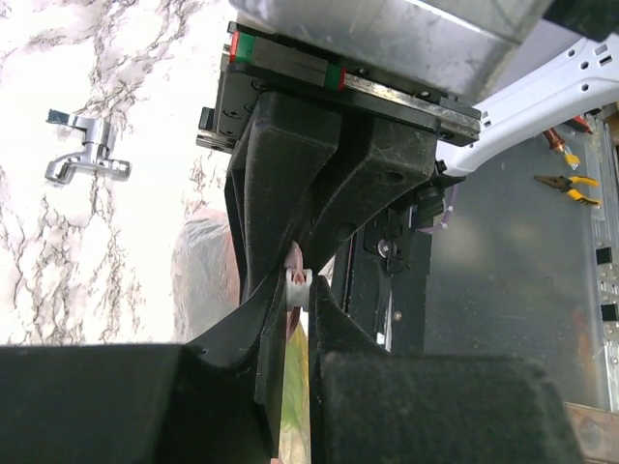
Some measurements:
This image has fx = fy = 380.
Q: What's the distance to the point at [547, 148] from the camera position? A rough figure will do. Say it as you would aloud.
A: seven hundred fifty-eight millimetres
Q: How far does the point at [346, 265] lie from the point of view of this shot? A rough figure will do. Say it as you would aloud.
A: five hundred thirty-three millimetres
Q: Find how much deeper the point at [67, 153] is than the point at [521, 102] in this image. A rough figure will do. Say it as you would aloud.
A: sixty-eight millimetres
